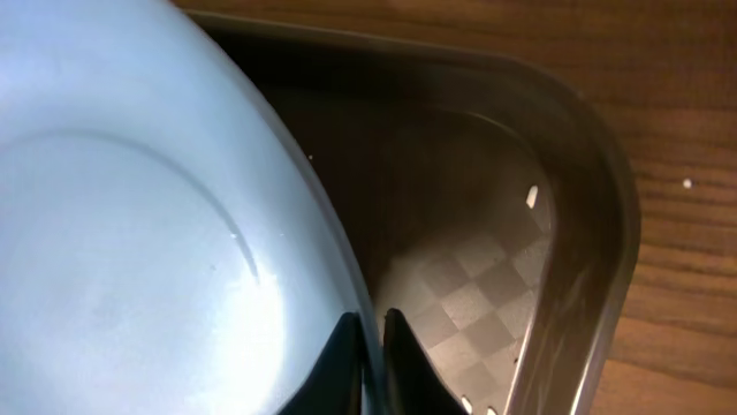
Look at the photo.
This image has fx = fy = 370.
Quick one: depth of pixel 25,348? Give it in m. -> 0.134
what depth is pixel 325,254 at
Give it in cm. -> 11.4
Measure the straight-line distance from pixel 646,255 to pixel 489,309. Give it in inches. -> 1.9
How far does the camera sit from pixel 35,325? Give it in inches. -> 5.2
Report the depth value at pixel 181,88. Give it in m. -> 0.107
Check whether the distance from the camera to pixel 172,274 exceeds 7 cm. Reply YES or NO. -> YES.
